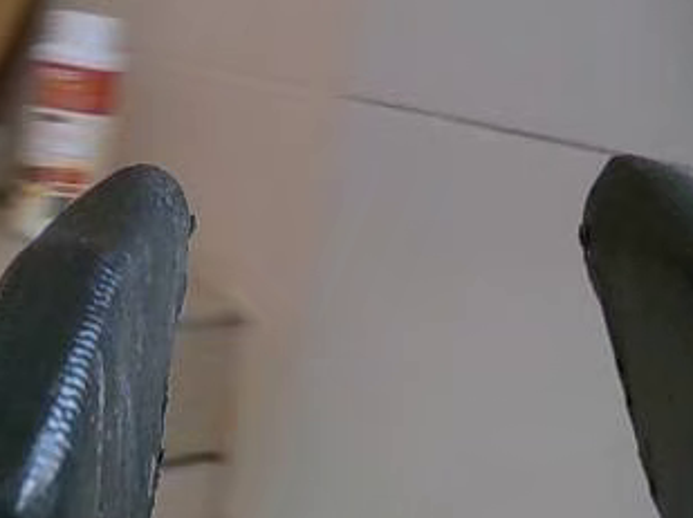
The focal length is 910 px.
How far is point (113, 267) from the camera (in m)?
0.069
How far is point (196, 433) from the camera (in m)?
0.428
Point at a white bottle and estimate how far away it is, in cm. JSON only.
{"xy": [77, 63], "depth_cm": 51.5}
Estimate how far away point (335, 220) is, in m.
0.471
